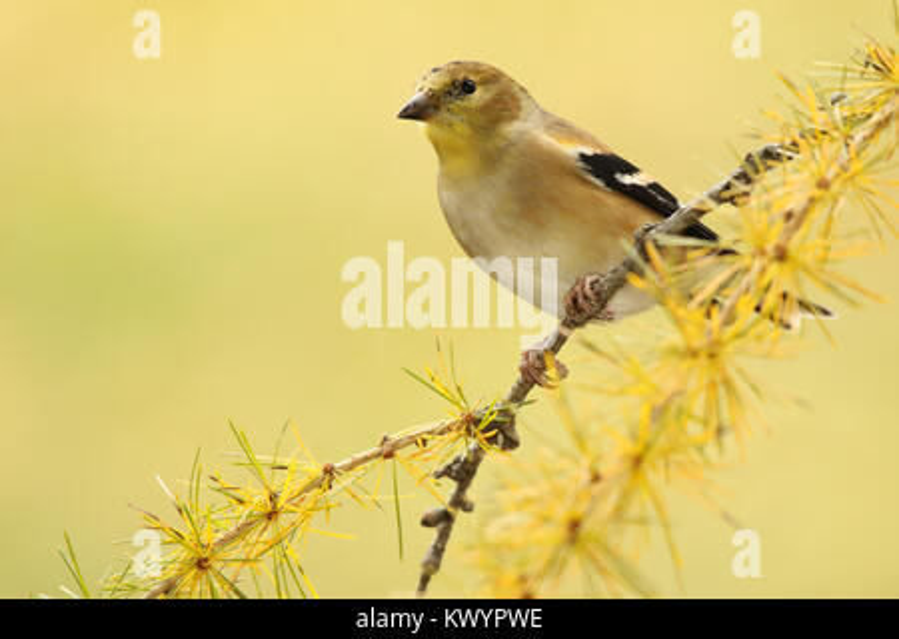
The picture puts the perched bird at a depth of 40.4cm.
Of the pair the spot at pixel [456, 444] and the spot at pixel [482, 78], the one farther out is the spot at pixel [482, 78].
Along the camera's viewing axis, the spot at pixel [474, 144] is 40.9cm out.
Looking through the camera, the spot at pixel [366, 474] is about 27.3cm away.
The straight-line distance between the spot at pixel [482, 78] and the perched bird near [534, 182] is 3.5cm.
The actual distance between the spot at pixel [456, 444] and the spot at pixel [474, 144] is close to 14.8cm.
